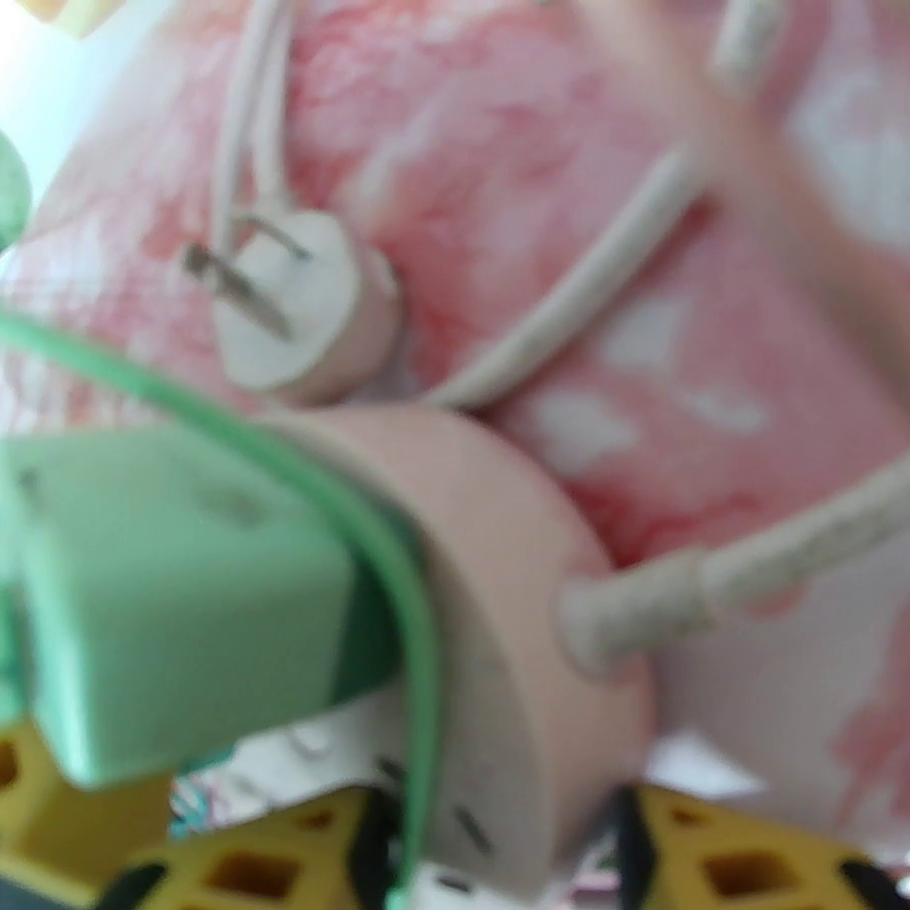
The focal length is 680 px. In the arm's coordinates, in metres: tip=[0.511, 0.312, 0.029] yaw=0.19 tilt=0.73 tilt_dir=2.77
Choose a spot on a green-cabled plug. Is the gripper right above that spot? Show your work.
Green-cabled plug: at (162, 608)
Going straight down, the gripper lands at: (519, 827)
Error right in the image ≈ -0.002 m
Error up in the image ≈ 0.043 m
Image right, in the arm's axes = (cos(yaw), sin(yaw)) = (cos(0.19), sin(0.19)) = (0.982, 0.189)
Image up, in the arm's axes = (-sin(yaw), cos(yaw)) = (-0.189, 0.982)
Move = error right × image right + error up × image up = -0.002 × (0.982, 0.189) + 0.043 × (-0.189, 0.982) = (-0.010, 0.042) m
New position = tip + move = (0.511, 0.312) + (-0.010, 0.042) = (0.501, 0.354) m
Length of the move = √((-0.010)² + 0.042²) = 0.043 m
Lined up (within 0.02 m)? 0.043 ≥ 0.02, so no
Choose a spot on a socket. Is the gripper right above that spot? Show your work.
Socket: at (505, 568)
Going straight down, the gripper lands at: (519, 827)
Error right in the image ≈ 0.001 m
Error up in the image ≈ 0.039 m
Image right, in the arm's axes = (cos(yaw), sin(yaw)) = (cos(0.19), sin(0.19)) = (0.982, 0.189)
Image up, in the arm's axes = (-sin(yaw), cos(yaw)) = (-0.189, 0.982)
Move = error right × image right + error up × image up = 0.001 × (0.982, 0.189) + 0.039 × (-0.189, 0.982) = (-0.006, 0.038) m
New position = tip + move = (0.511, 0.312) + (-0.006, 0.038) = (0.505, 0.350) m
Length of the move = √((-0.006)² + 0.038²) = 0.038 m
Lined up (within 0.02 m)? 0.038 ≥ 0.02, so no
